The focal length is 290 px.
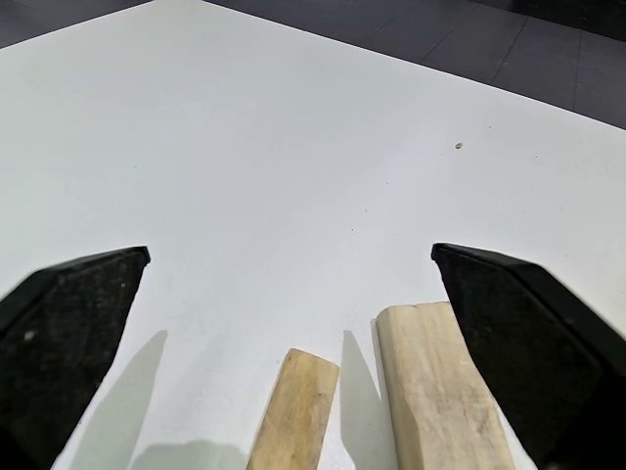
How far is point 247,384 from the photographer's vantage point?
13.6 centimetres

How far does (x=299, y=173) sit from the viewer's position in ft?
0.76

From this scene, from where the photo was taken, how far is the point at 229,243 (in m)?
0.19

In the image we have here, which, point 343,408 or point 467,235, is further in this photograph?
point 467,235

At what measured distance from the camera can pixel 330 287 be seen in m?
0.17

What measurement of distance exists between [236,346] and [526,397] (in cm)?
11.9

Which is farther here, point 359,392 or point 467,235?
point 467,235

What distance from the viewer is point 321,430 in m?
0.12

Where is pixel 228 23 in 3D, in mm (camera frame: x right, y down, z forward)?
(-108, -303, 404)

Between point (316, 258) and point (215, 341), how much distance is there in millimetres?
74

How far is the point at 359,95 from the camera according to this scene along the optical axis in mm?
317

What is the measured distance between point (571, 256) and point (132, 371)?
0.883ft

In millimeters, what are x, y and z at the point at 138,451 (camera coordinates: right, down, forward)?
(-68, 83, 119)

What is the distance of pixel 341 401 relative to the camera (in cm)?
13.4

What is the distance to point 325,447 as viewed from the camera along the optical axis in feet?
0.40

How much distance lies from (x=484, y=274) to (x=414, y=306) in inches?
3.45

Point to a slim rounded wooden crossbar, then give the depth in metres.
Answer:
[293,411], 0.125 metres

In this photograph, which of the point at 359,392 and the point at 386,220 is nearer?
the point at 359,392
